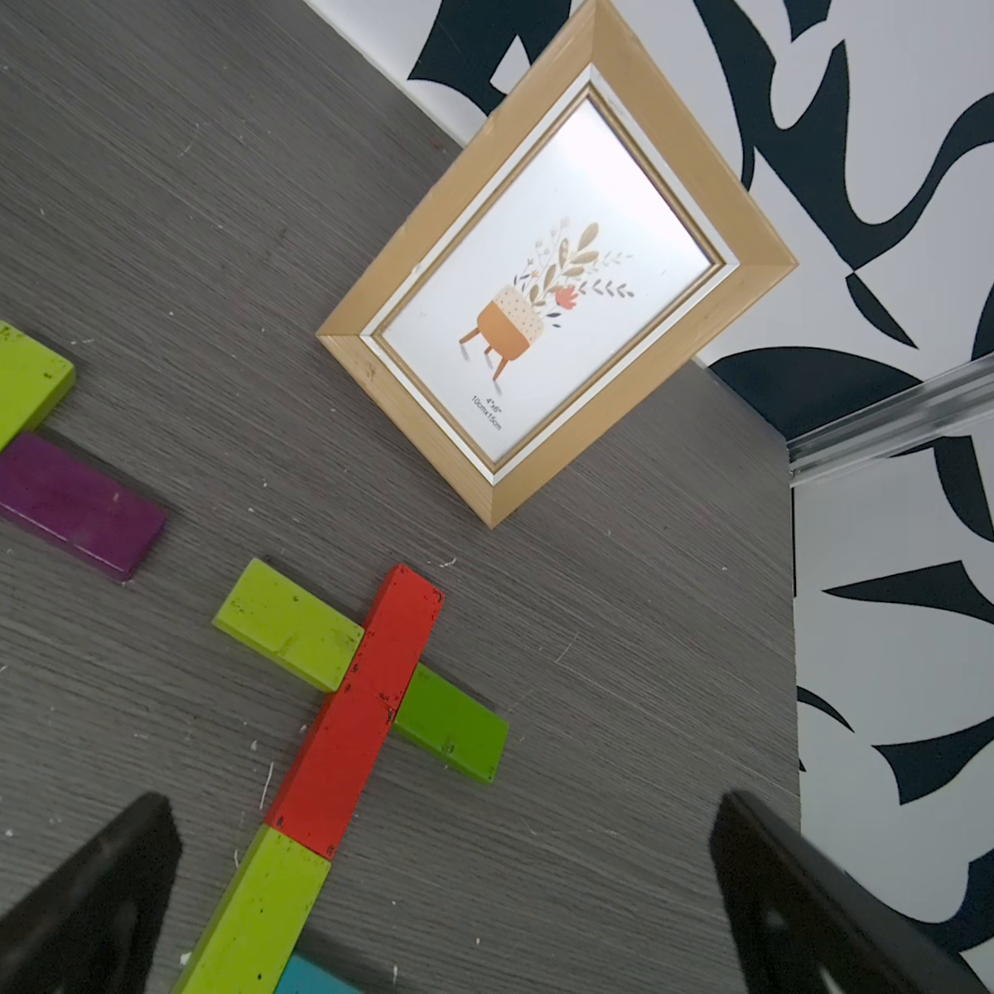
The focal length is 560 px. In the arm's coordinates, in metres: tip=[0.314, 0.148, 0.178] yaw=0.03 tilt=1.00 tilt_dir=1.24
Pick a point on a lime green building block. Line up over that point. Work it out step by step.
Lime green building block: pixel (255, 926)
Spot straight below the gripper: (262, 799)
Error right in the picture ≈ 0.001 m
Error up in the picture ≈ -0.038 m
Picture right, in the arm's axes = (cos(yaw), sin(yaw)) = (cos(0.03), sin(0.03)) = (1.000, 0.030)
Picture up, in the arm's axes = (-sin(yaw), cos(yaw)) = (-0.030, 1.000)
Move = error right × picture right + error up × picture up = 0.001 × (1.000, 0.030) + (-0.038) × (-0.030, 1.000) = (0.002, -0.038) m
New position = tip + move = (0.314, 0.148) + (0.002, -0.038) = (0.316, 0.110) m
Distance to move = √(0.002² + (-0.038)²) = 0.038 m
Lined up before the move (within 0.02 m)? 0.038 ≥ 0.02, so no
